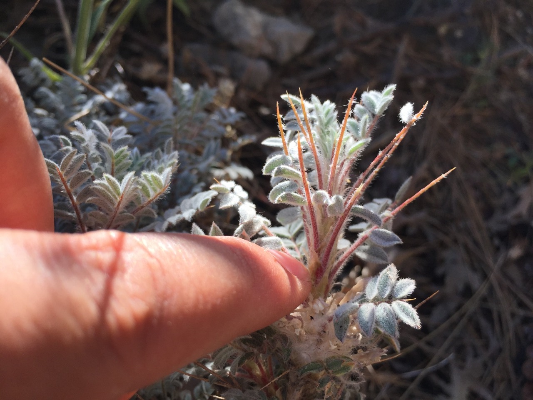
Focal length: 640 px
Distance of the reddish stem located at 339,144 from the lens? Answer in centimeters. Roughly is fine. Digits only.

12

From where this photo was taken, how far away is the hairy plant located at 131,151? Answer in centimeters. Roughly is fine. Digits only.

14

